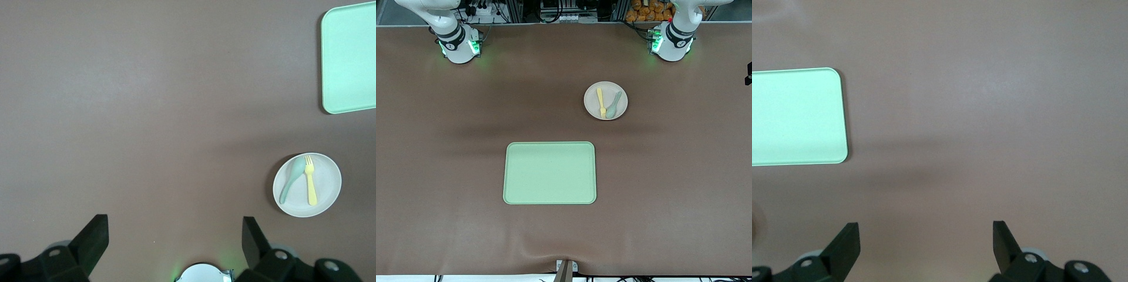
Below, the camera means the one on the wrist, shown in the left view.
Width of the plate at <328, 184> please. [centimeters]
About 20.0 cm.
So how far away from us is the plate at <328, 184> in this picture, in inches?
26.3 in or so.
